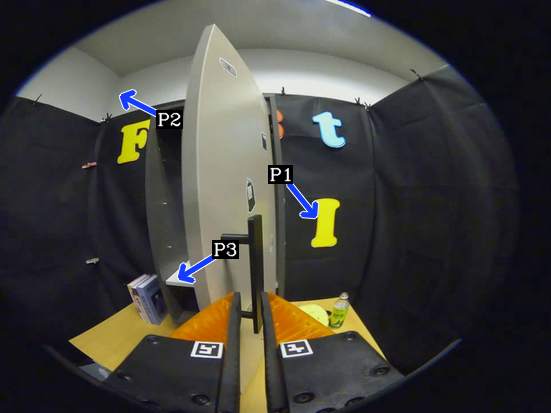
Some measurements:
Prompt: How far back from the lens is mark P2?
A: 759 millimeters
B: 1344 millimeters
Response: A: 759 millimeters

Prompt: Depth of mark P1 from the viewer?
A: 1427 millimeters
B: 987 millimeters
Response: B: 987 millimeters

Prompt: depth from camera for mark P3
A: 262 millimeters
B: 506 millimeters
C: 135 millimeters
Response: B: 506 millimeters

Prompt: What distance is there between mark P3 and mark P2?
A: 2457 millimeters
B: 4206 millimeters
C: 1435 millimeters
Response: C: 1435 millimeters

